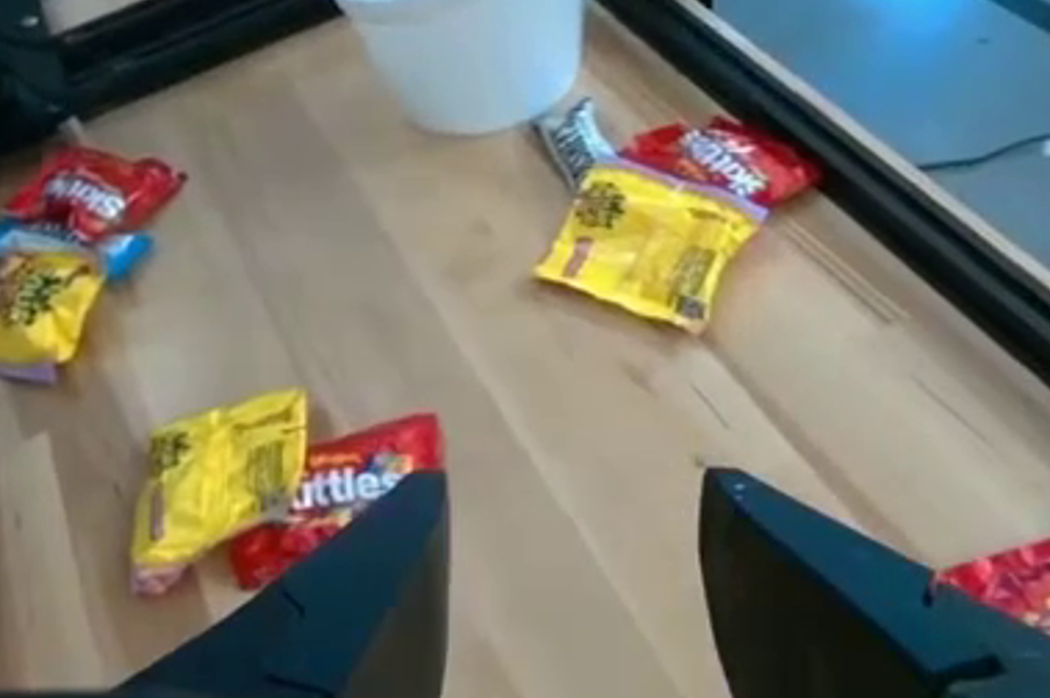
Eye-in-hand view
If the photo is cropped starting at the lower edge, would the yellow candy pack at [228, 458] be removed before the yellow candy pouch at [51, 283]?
yes
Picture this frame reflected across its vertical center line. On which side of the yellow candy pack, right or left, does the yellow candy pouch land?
right
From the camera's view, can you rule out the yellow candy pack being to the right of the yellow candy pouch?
no
